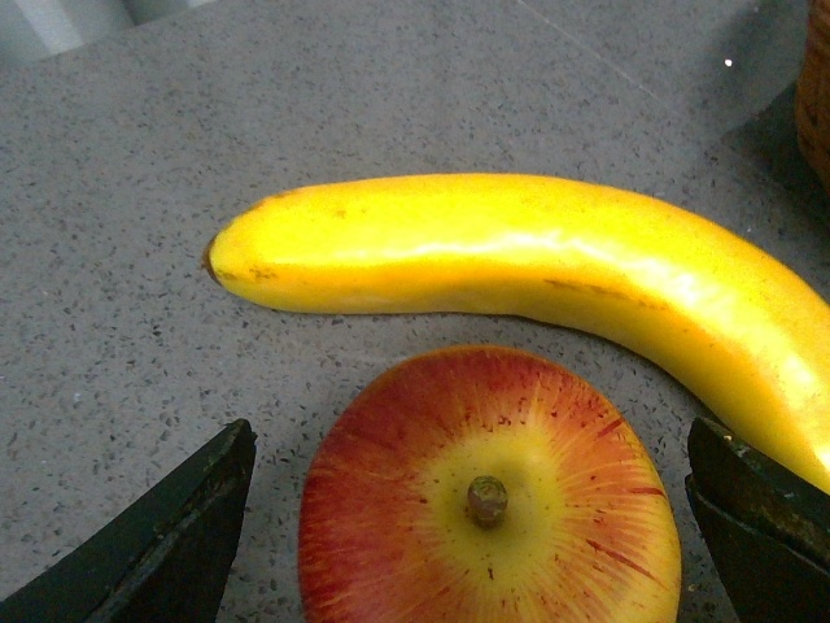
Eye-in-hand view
Tell the distance of the fingers tips to the apple.
a: 2.3 cm b: 4.7 cm
Answer: a
